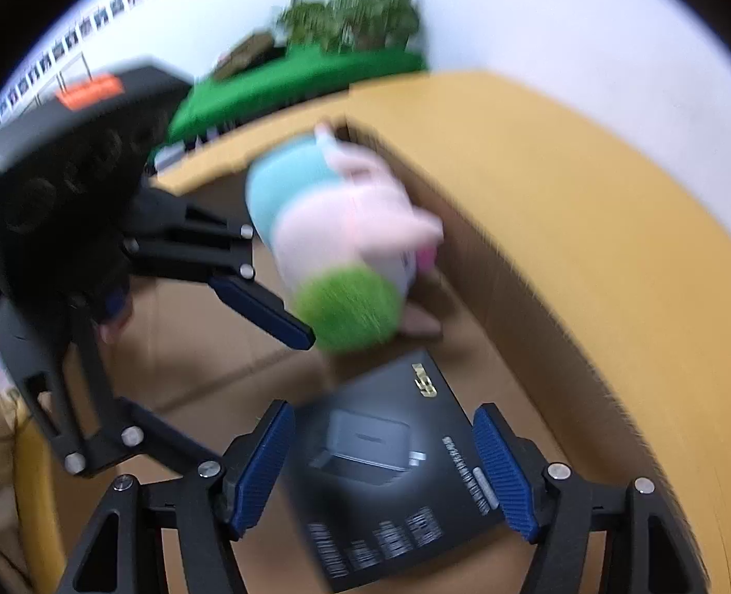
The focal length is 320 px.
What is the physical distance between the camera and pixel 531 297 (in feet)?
0.506

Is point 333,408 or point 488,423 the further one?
point 333,408

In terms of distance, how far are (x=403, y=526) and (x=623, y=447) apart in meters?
0.118

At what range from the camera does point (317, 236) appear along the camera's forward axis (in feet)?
0.639

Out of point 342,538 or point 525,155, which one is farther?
point 525,155

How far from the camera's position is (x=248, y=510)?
0.223 feet

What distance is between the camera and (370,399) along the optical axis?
0.160 metres

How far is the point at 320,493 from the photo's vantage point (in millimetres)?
137

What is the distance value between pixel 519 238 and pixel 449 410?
20.0 centimetres

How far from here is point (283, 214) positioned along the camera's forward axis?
213 millimetres

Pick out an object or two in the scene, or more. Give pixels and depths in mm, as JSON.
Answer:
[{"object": "yellow table", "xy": [639, 231], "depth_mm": 268}, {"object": "cardboard box wall", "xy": [489, 272], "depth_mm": 186}]

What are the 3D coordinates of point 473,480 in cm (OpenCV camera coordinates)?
(5.1, 8.7, 12.9)

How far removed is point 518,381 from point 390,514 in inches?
4.79

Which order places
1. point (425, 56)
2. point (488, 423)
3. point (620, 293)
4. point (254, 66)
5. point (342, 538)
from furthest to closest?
point (254, 66) > point (425, 56) > point (620, 293) > point (342, 538) > point (488, 423)

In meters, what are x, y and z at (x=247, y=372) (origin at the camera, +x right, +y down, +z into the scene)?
(-0.090, 0.056, 0.227)

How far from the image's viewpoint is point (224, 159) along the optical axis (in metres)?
0.490

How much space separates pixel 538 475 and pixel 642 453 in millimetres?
94

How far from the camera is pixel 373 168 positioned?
220 millimetres
